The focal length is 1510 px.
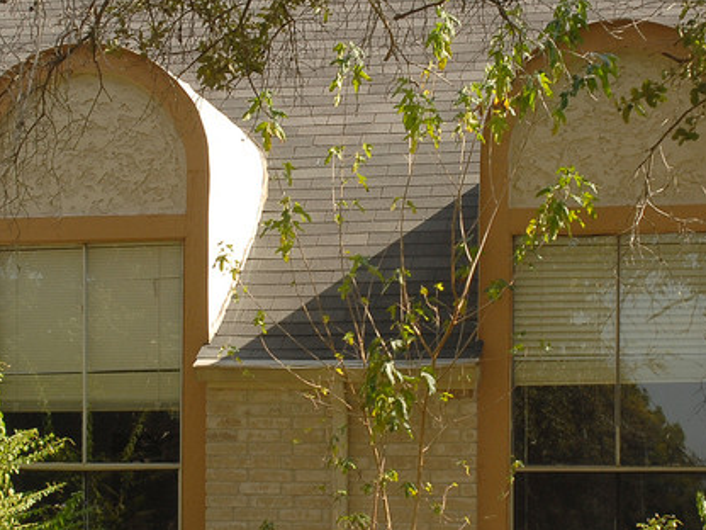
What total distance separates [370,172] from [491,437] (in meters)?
2.77

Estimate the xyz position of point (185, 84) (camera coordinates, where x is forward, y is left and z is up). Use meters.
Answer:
(11.51, 1.27, 1.38)

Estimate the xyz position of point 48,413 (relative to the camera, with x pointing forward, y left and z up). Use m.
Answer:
(11.29, 2.29, -1.12)

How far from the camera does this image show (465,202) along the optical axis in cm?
1152

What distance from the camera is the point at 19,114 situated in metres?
7.64

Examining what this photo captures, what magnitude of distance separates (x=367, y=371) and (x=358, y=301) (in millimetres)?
1434

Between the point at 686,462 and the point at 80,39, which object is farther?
the point at 686,462

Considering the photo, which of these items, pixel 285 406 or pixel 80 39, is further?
pixel 285 406

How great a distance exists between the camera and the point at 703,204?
10382 millimetres

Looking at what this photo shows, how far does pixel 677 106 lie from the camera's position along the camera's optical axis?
1058 cm

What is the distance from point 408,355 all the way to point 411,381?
1317mm

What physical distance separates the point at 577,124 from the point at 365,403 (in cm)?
274

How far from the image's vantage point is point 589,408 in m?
10.5

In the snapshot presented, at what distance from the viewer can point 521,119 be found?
10726mm

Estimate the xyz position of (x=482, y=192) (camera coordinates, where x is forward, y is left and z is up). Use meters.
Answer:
(10.56, -0.91, 0.50)

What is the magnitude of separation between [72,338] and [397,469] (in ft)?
8.85

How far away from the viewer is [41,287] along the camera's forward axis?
11.4m

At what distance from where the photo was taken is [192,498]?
10.9m

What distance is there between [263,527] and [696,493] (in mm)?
2990

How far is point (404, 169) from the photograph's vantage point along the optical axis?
12.2 m
